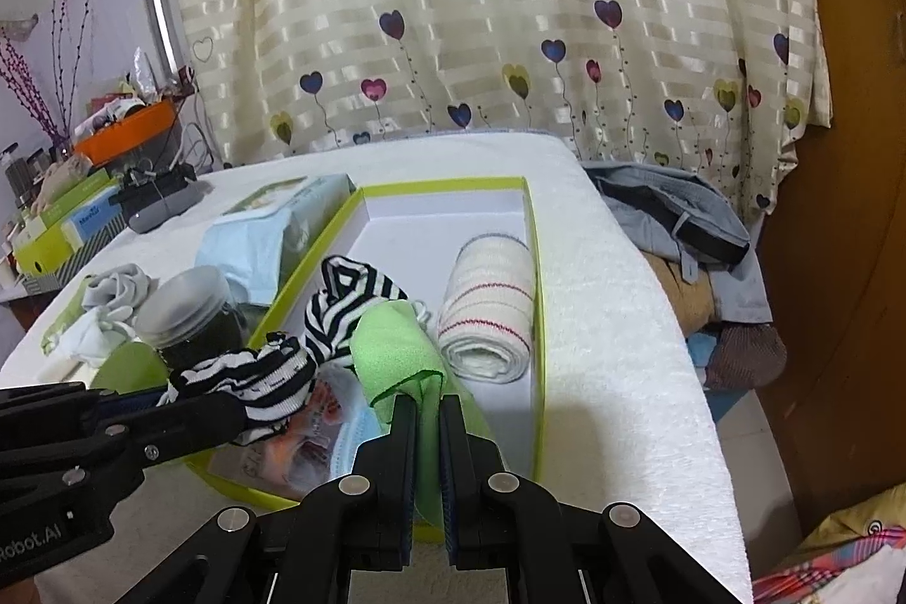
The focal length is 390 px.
Of the folded green cloth and the rolled white towel, which lies nearer to the camera? -> The folded green cloth.
I'm about to grab the rolled white towel. How wide is it? -> 44 mm.
Tell me how long the rolled white towel is, end to end. -> 78 mm.
